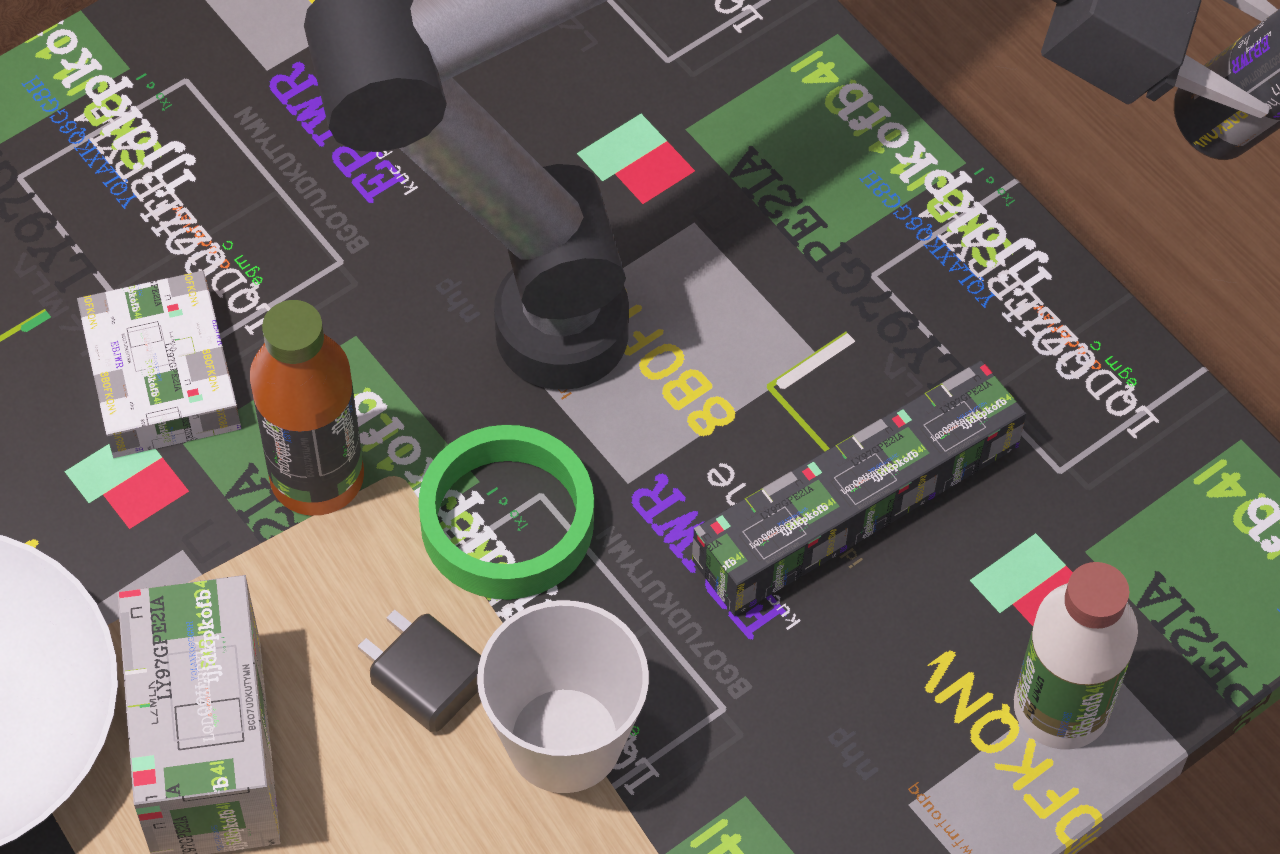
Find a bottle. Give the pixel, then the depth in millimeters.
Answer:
[306, 412], 1551 millimeters

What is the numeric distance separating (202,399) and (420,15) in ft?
1.002

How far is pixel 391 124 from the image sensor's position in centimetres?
144.2

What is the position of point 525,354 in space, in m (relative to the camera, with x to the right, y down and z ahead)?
(-0.063, -0.040, 1.663)

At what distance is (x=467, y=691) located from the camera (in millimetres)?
1578

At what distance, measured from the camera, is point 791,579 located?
162.6 cm

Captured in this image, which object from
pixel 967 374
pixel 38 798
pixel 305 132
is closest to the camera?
pixel 38 798

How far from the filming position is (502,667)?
1544 millimetres

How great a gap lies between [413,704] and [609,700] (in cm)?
10.2

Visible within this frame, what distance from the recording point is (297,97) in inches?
70.32

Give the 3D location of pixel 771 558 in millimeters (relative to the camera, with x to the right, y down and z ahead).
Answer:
(69, 69, 1594)

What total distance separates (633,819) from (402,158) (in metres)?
0.435

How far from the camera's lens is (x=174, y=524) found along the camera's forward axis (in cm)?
164.3

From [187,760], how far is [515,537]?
9.45 inches

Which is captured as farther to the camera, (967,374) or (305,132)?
(305,132)

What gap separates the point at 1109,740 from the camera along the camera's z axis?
5.203 ft

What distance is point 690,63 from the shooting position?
180.2cm

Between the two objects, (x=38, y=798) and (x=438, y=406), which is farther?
(x=438, y=406)
